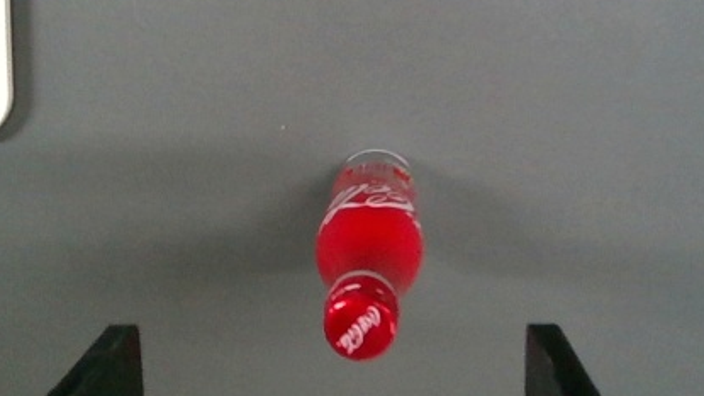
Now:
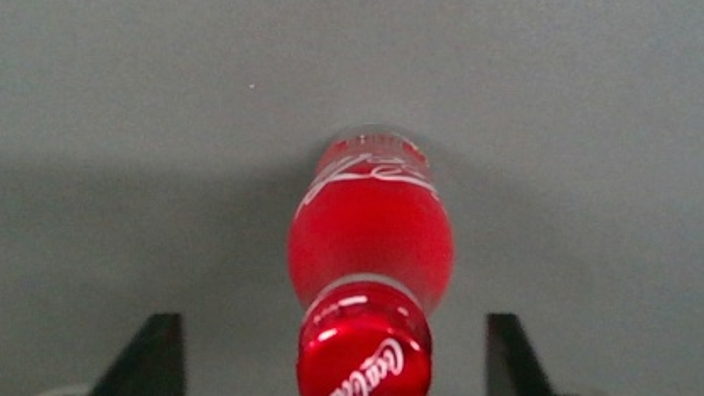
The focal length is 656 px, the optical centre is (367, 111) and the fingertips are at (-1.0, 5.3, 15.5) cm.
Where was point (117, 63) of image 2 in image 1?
[184, 114]
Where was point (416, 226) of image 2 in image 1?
[393, 239]
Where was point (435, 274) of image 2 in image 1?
[406, 267]
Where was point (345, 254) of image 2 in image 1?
[348, 258]
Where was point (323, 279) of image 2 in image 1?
[336, 272]
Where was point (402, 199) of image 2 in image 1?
[385, 220]
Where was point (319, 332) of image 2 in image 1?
[334, 303]
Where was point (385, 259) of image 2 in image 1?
[373, 261]
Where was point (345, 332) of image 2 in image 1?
[349, 304]
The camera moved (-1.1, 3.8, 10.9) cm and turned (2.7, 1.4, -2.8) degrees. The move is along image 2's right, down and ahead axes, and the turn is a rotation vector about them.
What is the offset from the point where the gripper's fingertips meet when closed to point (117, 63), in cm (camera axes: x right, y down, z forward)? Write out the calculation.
Same point in image 1: (184, 114)
Lens distortion: small
Without the rotation = (184, 114) rotated by (-2.7, -1.4, 2.8) degrees = (166, 136)
Parallax in y = 136 − 63 = 73 px
Pixels from centre = 136 − 111 = 25 px
Depth = (focal length × move down − pixels from centre × move ahead) / parallax = (656 × 3.8 − 25 × 10.9) / 73 = (2492.8 − 272.5) / 73 = 2220.3 / 73 = 30.4 cm
Right of the camera = (x − centre x) × depth / focal length = (117 − 367) × 30.4 / 656 = -11.6 cm
Down from the camera = (y − centre y) × depth / focal length = (63 − 111) × 30.4 / 656 = -2.2 cm
Offset = (right, down, depth) − fingertips = (-11.6, -2.2, 30.4) − (-1.0, 5.3, 15.5) = (-10.6, -7.5, 14.9) cm
Is that point where the fingertips would close? no
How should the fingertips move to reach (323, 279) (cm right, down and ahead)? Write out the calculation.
Same point in image 1: (336, 272)
Lens distortion: small
Without the rotation = (336, 272) rotated by (-2.7, -1.4, 2.8) degrees = (311, 303)
Parallax in y = 303 − 279 = 24 px
Pixels from centre = 303 − 111 = 192 px
Depth = (focal length × move down − pixels from centre × move ahead) / parallax = (656 × 3.8 − 192 × 10.9) / 24 = (2492.8 − 2092.8) / 24 = 400 / 24 = 16.7 cm
Right of the camera = (x − centre x) × depth / focal length = (323 − 367) × 16.7 / 656 = -1.1 cm
Down from the camera = (y − centre y) × depth / focal length = (279 − 111) × 16.7 / 656 = 4.3 cm
Offset = (right, down, depth) − fingertips = (-1.1, 4.3, 16.7) − (-1.0, 5.3, 15.5) = (-0.1, -1.0, 1.2) cm
Is that point where the fingertips would close? maybe
